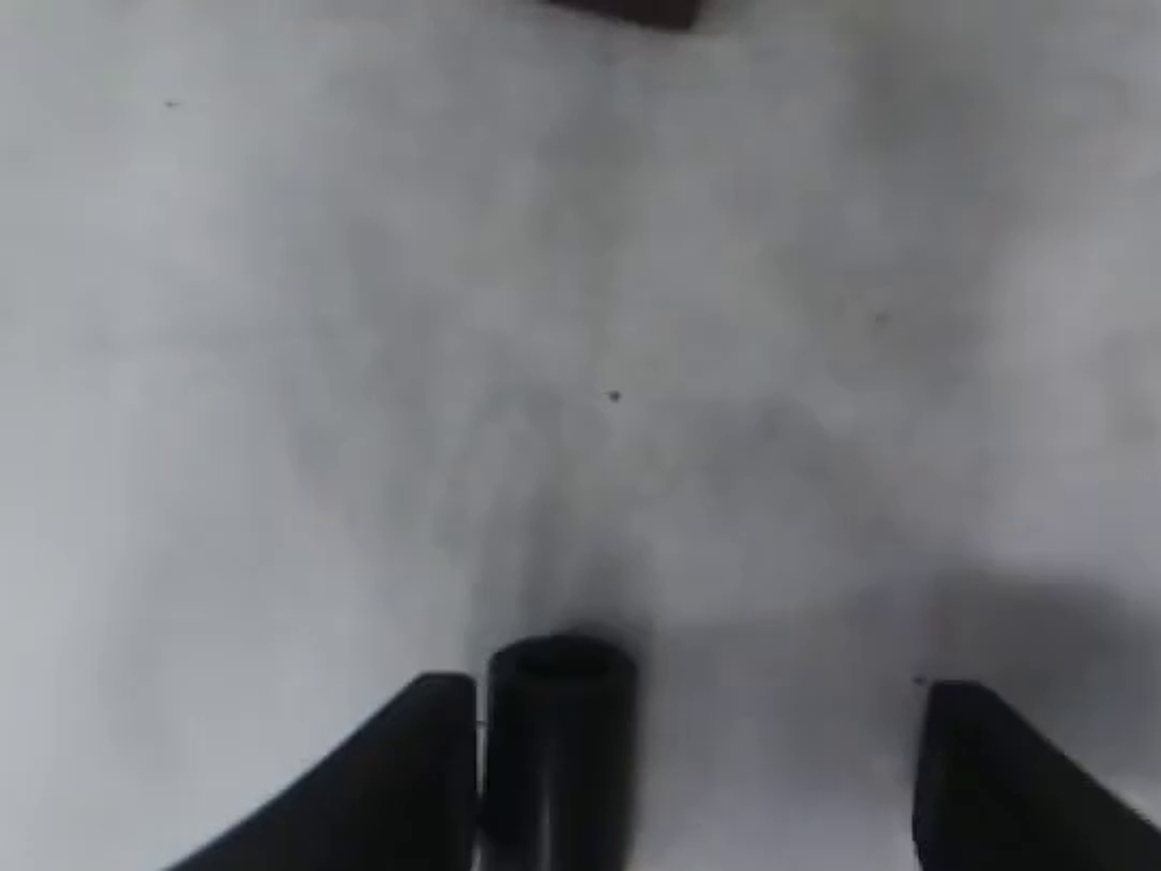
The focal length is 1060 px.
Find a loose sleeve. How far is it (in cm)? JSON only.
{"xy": [554, 794], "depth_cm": 12.2}
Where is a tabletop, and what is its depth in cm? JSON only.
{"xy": [859, 325], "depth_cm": 12.1}
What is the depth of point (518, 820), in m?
0.123
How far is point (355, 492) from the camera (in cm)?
13.4
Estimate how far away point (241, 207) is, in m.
0.130
